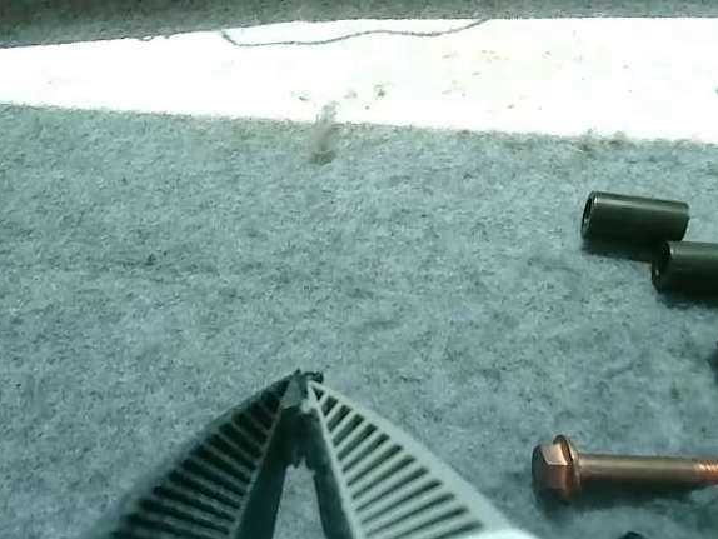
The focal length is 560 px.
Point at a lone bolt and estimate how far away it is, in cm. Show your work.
Pixel: (618, 469)
Endpoints: (531, 463), (704, 486)
Span in pixels = sqrt((704 - 531)**2 + (486 - 463)**2) = 175 px
Real span ~ 5.2 cm
Depth = focal length * real span / span in pixels = 560 * 5.2 / 175 = 16.6 cm
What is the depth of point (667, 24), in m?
0.294
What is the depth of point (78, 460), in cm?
20.5
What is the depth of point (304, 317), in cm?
22.5
